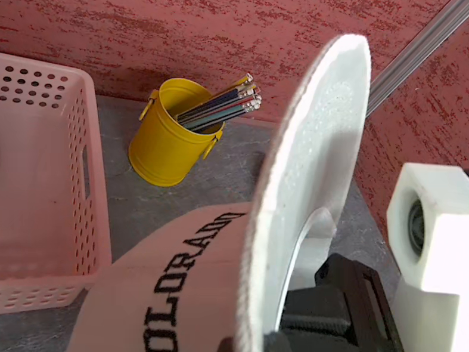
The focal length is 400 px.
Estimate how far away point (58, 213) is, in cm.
46.4
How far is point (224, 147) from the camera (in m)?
0.693
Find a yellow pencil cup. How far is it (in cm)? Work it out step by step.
Position in the image: (167, 147)
Endpoints: (140, 175), (206, 89)
Apparent span = sqrt((206 - 140)^2 + (175 - 89)^2) = 108 px
True span: about 14.5 cm
Depth = focal length * true span / apparent span = 400 * 14.5 / 108 = 53.7 cm
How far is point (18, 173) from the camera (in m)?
0.464
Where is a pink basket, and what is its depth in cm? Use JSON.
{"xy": [28, 252], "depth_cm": 42.3}
